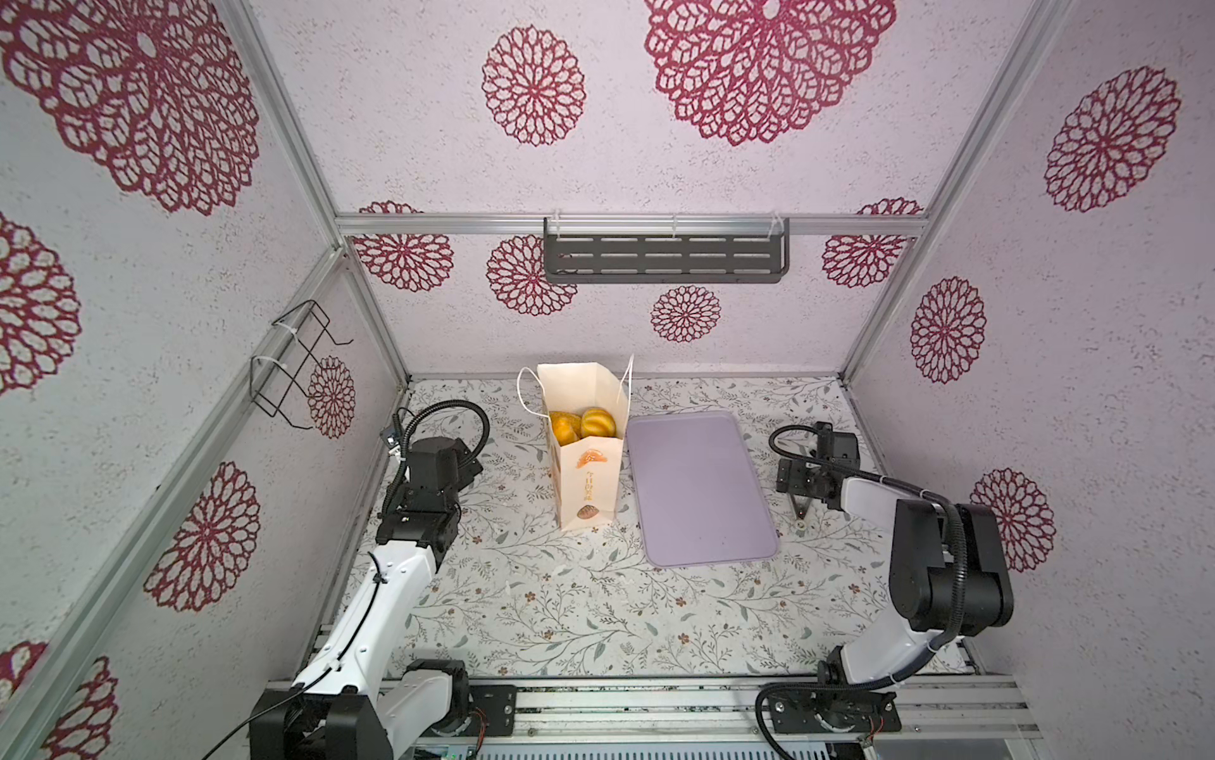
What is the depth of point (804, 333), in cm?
118.2
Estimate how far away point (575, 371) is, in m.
0.899
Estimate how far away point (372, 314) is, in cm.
109.5
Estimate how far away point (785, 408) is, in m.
1.182
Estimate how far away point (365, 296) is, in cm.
105.9
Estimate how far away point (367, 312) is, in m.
1.086
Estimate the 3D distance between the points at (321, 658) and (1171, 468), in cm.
96.1
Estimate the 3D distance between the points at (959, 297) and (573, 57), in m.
0.821
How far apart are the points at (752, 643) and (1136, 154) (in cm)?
87.1
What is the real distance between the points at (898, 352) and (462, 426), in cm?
104.1
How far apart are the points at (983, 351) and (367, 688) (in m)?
1.054
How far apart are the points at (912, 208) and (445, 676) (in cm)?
117.7
